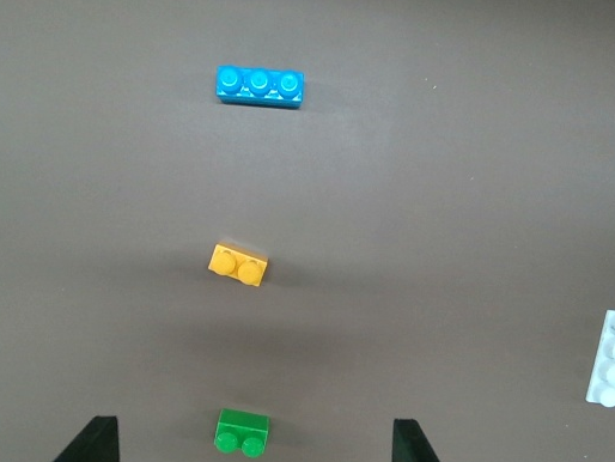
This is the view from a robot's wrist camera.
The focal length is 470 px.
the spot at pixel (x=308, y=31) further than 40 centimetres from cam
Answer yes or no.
yes
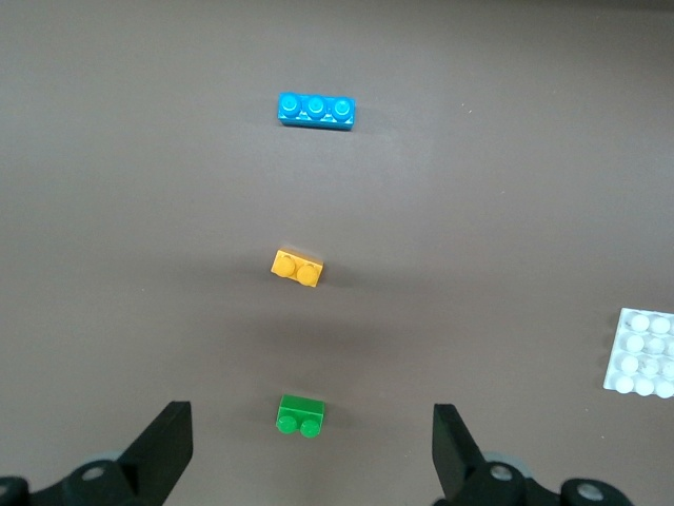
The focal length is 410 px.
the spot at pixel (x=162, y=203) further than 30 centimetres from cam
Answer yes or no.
yes
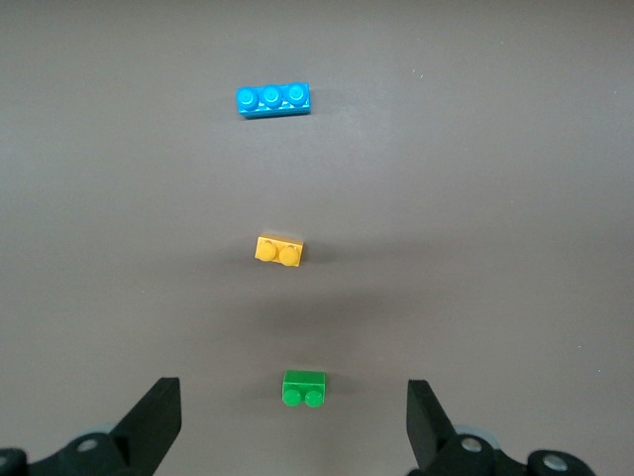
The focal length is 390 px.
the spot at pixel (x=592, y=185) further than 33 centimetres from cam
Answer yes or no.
yes
